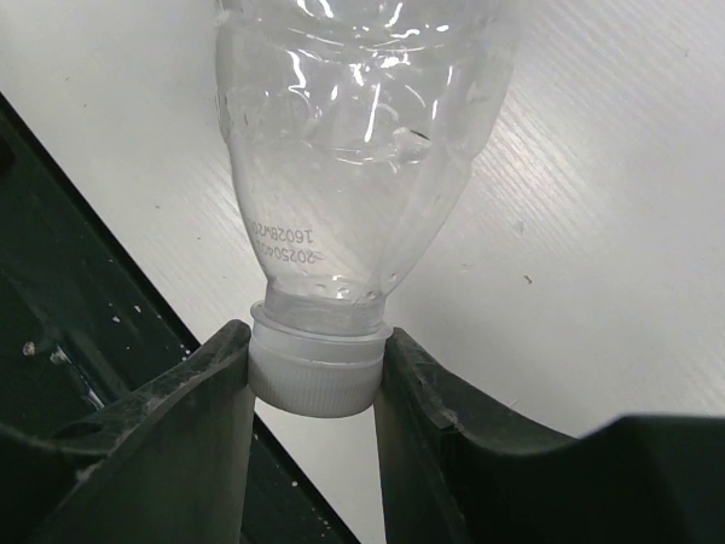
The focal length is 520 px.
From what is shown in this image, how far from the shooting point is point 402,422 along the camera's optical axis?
0.094 metres

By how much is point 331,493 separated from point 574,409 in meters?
0.122

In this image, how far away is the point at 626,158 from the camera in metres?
0.226

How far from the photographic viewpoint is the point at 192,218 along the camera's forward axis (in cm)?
26.3

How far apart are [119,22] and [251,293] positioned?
159 mm

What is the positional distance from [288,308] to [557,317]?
157mm

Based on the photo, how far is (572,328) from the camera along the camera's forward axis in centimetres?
23.4

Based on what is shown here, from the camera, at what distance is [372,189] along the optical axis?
4.42 inches

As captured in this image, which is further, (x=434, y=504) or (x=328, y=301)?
(x=328, y=301)

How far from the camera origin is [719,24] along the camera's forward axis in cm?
21.6

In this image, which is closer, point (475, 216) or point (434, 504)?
point (434, 504)

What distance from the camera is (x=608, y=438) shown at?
3.5cm

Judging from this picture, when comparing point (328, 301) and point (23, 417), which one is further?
point (23, 417)

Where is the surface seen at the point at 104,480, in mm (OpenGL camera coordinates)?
(-23, -18, -44)

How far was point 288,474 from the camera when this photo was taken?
0.868 ft

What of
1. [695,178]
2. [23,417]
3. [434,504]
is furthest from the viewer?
[23,417]

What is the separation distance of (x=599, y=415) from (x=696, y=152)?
0.117 m

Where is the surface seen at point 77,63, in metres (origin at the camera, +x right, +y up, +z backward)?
(-0.154, 0.113, -0.268)

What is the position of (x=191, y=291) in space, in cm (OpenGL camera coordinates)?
(-8.9, -1.0, -26.6)

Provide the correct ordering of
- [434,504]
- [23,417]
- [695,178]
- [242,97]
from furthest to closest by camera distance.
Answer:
[23,417] > [695,178] > [242,97] > [434,504]

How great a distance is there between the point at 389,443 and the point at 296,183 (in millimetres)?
58

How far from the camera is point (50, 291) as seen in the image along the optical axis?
0.279 metres
